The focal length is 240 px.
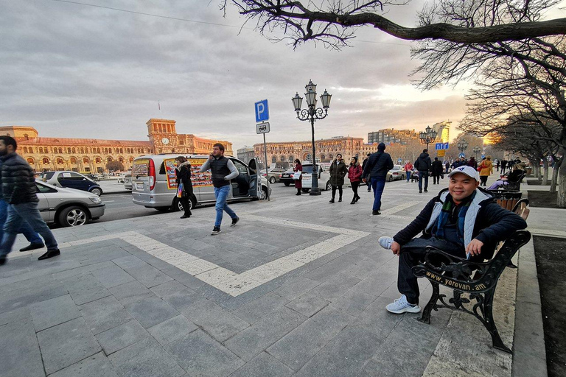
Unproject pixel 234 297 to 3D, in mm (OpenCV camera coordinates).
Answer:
(-521, 1173, 2639)

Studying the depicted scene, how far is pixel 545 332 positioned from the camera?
2061 millimetres

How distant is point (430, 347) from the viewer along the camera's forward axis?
1.86m

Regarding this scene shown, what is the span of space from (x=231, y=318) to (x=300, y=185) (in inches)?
414

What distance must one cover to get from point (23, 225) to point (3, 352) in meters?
3.50

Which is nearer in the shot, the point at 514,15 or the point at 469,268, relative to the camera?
the point at 469,268

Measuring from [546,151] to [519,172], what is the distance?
55.9 ft

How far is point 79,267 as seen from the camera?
3.52m

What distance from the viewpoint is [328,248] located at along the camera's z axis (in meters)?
4.09

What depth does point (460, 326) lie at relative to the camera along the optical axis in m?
2.08

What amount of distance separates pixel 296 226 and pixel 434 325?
12.0 feet

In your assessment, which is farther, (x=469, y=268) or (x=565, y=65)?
(x=565, y=65)

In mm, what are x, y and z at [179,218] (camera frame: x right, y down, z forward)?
(-2979, 859, 7035)

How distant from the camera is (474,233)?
2.03 m

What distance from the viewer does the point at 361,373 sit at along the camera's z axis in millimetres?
1619

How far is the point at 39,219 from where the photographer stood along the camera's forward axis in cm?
392

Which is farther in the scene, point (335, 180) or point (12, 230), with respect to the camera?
point (335, 180)

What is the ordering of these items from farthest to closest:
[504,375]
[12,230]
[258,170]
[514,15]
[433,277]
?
[258,170] → [514,15] → [12,230] → [433,277] → [504,375]

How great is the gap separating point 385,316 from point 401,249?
0.62 metres

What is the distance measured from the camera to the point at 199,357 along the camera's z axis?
180 centimetres

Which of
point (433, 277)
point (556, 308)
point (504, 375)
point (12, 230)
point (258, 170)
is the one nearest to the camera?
point (504, 375)

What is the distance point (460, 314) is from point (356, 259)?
1453 mm

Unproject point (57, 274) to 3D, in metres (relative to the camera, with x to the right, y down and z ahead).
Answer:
(-3.04, 1.16, 3.30)
